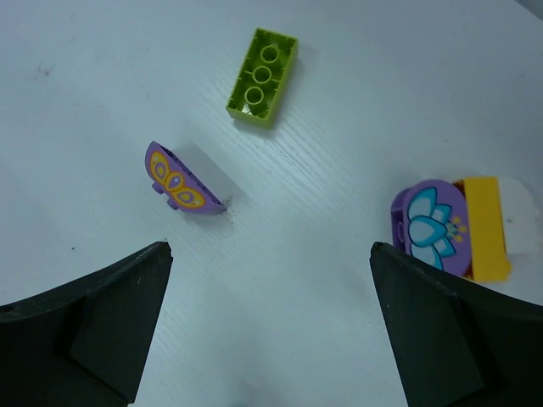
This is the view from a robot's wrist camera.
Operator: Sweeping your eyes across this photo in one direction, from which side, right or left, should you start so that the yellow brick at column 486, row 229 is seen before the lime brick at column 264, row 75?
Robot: right
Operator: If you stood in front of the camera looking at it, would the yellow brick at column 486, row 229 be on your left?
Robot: yes
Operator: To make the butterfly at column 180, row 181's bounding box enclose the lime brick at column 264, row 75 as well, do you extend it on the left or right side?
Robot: right
